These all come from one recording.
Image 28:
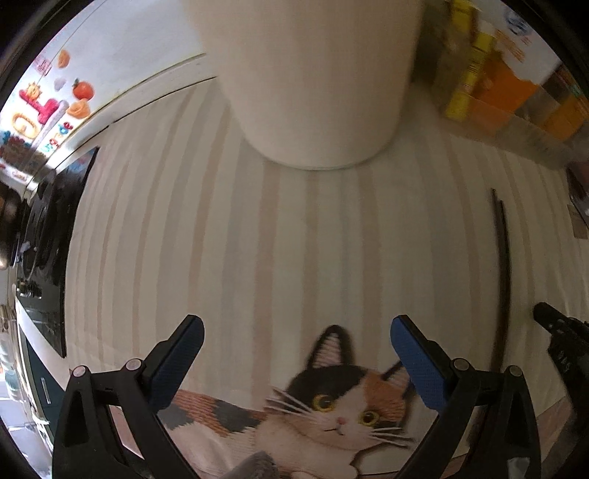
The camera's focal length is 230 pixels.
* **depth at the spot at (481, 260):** 181 mm.
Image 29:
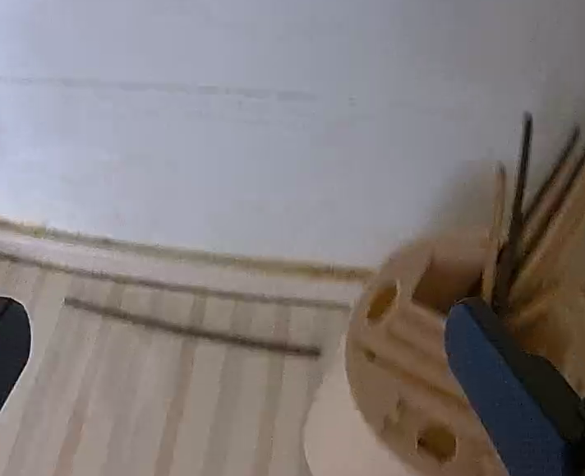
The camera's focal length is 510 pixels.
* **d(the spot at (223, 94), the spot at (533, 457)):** 263 mm.
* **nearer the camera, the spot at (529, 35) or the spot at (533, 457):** The spot at (533, 457).
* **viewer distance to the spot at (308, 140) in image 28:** 181 mm.
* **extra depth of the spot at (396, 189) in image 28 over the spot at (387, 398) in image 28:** 53 mm.
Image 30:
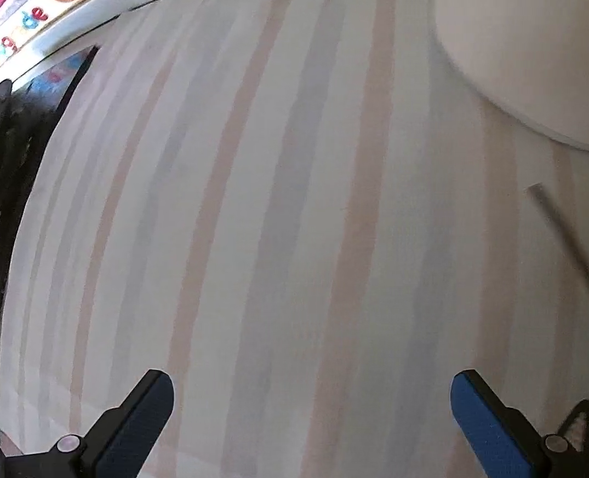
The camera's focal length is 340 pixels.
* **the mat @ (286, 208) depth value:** 186 mm.
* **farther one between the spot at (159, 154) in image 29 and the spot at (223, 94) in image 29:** The spot at (159, 154) in image 29.
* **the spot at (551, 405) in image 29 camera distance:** 82 mm.
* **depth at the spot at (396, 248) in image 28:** 195 mm.
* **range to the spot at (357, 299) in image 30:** 163 mm.
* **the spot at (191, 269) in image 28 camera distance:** 208 mm.
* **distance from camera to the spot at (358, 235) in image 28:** 201 mm.
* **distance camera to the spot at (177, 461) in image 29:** 383 mm.
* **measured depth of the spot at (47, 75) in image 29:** 292 mm.
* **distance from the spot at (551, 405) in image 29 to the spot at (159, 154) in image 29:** 308 mm.
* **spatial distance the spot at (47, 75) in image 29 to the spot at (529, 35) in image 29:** 297 mm.
